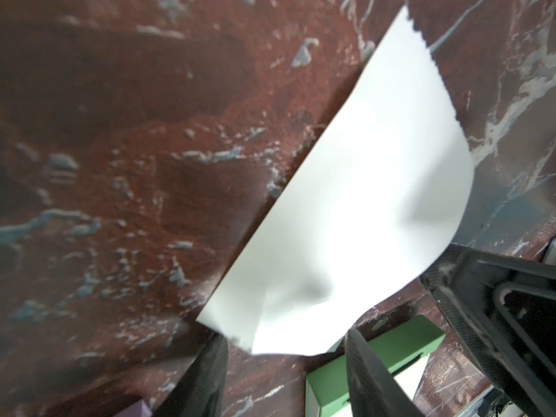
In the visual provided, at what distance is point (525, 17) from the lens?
9.6 centimetres

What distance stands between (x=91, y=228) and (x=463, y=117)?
14.8cm

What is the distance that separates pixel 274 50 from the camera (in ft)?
0.210

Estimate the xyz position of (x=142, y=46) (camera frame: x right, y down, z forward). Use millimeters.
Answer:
(-30, -34, 54)

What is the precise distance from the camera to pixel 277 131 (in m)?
0.073

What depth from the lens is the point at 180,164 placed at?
66 mm

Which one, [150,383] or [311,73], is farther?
[150,383]

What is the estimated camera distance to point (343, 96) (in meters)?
0.077

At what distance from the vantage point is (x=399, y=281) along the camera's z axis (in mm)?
126

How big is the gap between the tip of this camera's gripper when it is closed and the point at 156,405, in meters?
0.058

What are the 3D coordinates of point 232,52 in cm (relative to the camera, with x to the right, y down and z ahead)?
(-1.1, -3.8, 6.1)

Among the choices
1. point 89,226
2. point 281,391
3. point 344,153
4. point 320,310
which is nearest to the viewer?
point 89,226

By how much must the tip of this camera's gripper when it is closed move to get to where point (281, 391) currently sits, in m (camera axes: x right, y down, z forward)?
(-0.001, 0.045, 0.035)

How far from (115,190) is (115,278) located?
26 mm

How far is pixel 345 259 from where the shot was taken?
0.337ft

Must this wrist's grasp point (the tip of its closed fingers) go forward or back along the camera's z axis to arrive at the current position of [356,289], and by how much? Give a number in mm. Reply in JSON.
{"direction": "forward", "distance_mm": 19}

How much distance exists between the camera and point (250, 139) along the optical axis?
2.79 inches

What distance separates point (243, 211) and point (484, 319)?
0.301ft

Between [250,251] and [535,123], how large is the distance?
6.96 inches

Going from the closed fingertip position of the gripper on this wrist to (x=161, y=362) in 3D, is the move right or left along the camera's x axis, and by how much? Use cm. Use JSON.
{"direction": "left", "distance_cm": 4.7}

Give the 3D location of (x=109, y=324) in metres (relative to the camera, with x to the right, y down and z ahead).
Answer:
(-0.053, 0.034, 0.076)

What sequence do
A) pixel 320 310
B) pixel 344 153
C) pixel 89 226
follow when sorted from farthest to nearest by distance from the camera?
pixel 320 310
pixel 344 153
pixel 89 226

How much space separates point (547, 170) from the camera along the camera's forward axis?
0.159 meters

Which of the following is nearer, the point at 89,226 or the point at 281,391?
the point at 89,226

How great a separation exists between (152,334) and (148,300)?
15 mm

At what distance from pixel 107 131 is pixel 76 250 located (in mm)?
32

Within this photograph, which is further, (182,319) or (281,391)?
(281,391)
